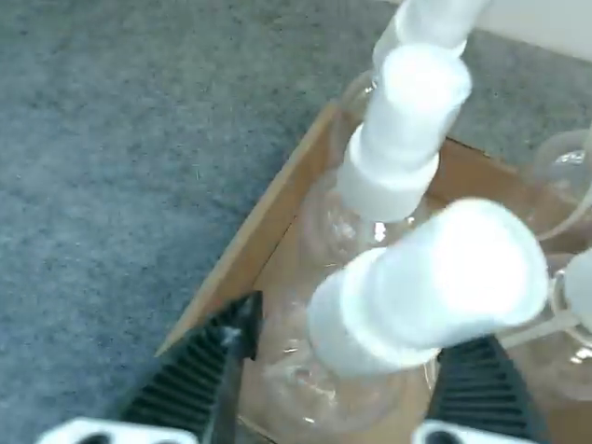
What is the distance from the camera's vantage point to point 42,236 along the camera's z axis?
0.727ft

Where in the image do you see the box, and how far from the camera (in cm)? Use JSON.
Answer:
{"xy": [269, 233], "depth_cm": 20.0}

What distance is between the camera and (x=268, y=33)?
0.305 m

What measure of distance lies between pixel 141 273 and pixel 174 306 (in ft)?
0.083

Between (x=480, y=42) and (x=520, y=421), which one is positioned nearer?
(x=520, y=421)

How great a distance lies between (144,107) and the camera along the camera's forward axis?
267 millimetres

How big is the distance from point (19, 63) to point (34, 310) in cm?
17.7

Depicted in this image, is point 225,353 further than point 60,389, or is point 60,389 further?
point 60,389

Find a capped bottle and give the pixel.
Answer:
(432, 280)

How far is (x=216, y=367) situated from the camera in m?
0.091

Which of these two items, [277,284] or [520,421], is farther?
[277,284]

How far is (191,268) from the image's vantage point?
21.5cm

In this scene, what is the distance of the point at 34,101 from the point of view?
267 mm

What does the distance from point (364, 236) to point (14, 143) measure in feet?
0.758

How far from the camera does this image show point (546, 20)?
0.293 m

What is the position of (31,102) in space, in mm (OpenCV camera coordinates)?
(-164, -74, 267)

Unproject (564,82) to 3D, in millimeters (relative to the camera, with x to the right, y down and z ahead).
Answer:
(185, -96, 286)

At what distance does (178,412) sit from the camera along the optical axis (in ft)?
0.256

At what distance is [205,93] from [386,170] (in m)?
0.205
